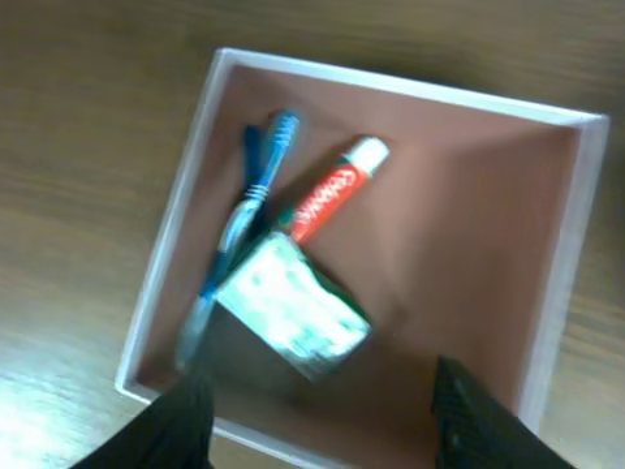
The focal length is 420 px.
| the blue toothbrush at pixel (285, 123) target offset from fingertips | left: 1 inch; up: 1 inch; forward: 9 inches |
| remaining stroke from the jaw tips to the container at pixel (449, 245) | 7 inches |
| the red-and-white toothpaste tube at pixel (302, 220) fingertip range | 8 inches |
| left or right from the fingertips to the container at pixel (449, 245) | right |
